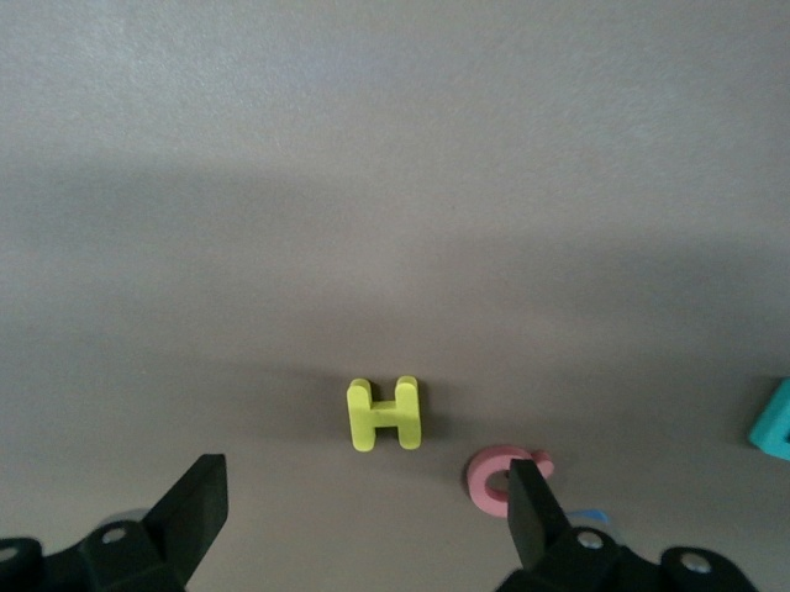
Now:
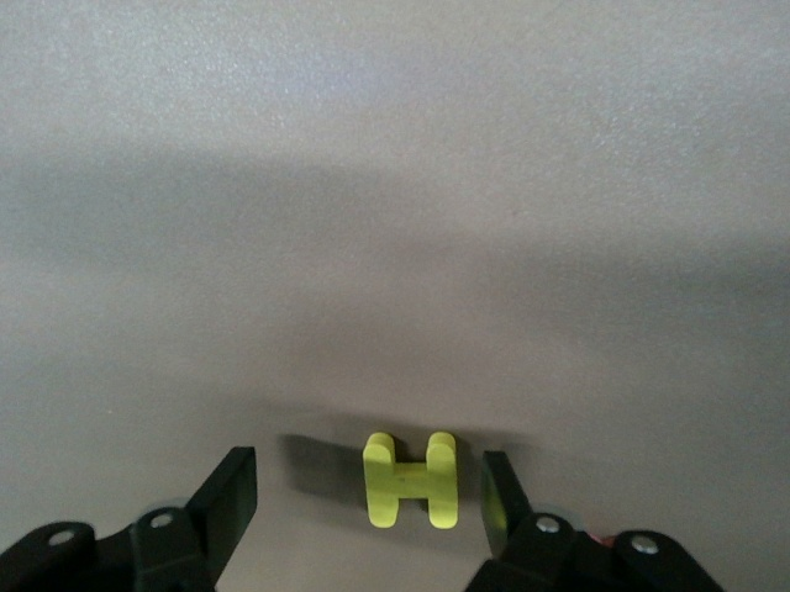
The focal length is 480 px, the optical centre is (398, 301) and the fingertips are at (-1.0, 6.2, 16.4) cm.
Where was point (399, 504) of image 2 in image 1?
[375, 432]
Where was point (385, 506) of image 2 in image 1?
[365, 434]
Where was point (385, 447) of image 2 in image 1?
[364, 390]
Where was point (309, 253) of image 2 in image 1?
[300, 241]
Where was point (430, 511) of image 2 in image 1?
[399, 436]
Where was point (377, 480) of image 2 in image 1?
[358, 415]
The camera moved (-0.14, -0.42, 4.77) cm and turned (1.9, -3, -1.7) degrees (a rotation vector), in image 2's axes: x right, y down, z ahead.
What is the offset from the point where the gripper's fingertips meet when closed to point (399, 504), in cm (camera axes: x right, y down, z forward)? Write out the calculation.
Same point in image 1: (375, 432)
Lens distortion: small
Corrected for the turn = (375, 432) rotated by (-1.9, 3, 1.7) degrees = (396, 449)
Disparity in y = 449 − 504 = -55 px
Pixels from centre = 449 − 301 = 148 px
Depth = (focal length × move down − pixels from centre × move ahead) ÷ disparity = (480 × (-0.42) − 148 × 4.77) ÷ (-55) = (-201.6 − 705.96) ÷ (-55) = -907.56 ÷ (-55) = 16.5 cm
Right of the camera = (x − centre x) × depth ÷ focal length = (399 − 398) × 16.5 ÷ 480 = 0.0 cm
Down from the camera = (y − centre y) × depth ÷ focal length = (504 − 301) × 16.5 ÷ 480 = 7.0 cm
From the fingertips = (right, down, depth) − fingertips = (0.0, 7.0, 16.5) − (-1.0, 6.2, 16.4) = (1.0, 0.8, 0.1) cm
Between the fingers? yes
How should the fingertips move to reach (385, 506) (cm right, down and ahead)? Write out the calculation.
Same point in image 1: (365, 434)
Lens distortion: small
Corrected for the turn = (365, 434) rotated by (-1.9, 3, 1.7) degrees = (386, 450)
Disparity in y = 450 − 506 = -56 px
Pixels from centre = 450 − 301 = 149 px
Depth = (focal length × move down − pixels from centre × move ahead) ÷ disparity = (480 × (-0.42) − 149 × 4.77) ÷ (-56) = (-201.6 − 710.73) ÷ (-56) = -912.33 ÷ (-56) = 16.3 cm
Right of the camera = (x − centre x) × depth ÷ focal length = (385 − 398) × 16.3 ÷ 480 = -0.4 cm
Down from the camera = (y − centre y) × depth ÷ focal length = (506 − 301) × 16.3 ÷ 480 = 7.0 cm
From the fingertips = (right, down, depth) − fingertips = (-0.4, 7.0, 16.3) − (-1.0, 6.2, 16.4) = (0.6, 0.8, -0.1) cm
Between the fingers? yes
